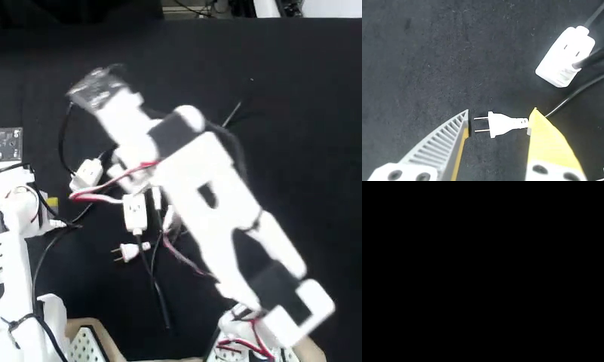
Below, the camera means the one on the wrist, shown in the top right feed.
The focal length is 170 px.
1. Judging by the image, how wide do you think the white outlet socket at (566, 56) is?
[1] 50 mm
[2] 177 mm
[3] 27 mm
[4] 94 mm
3
